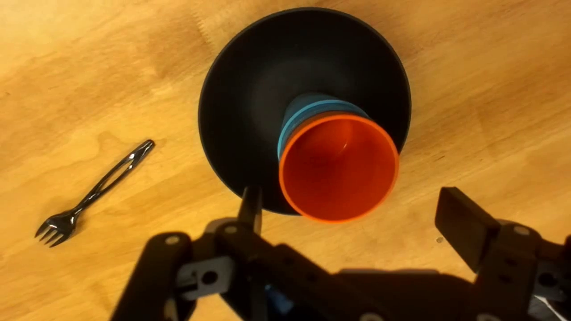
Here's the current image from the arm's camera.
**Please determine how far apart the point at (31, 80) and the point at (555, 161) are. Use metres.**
distance from the point at (31, 80) to the point at (555, 161) is roughly 0.540 m

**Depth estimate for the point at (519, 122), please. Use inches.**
The point at (519, 122) lies at roughly 13.6 in from the camera.

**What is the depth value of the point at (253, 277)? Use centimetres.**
The point at (253, 277) is at a depth of 9.5 cm.

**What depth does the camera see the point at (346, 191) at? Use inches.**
From the lens, the point at (346, 191) is about 9.9 in away.

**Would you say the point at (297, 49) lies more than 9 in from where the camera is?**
Yes.

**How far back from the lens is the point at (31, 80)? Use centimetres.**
The distance from the camera to the point at (31, 80) is 29.5 cm.

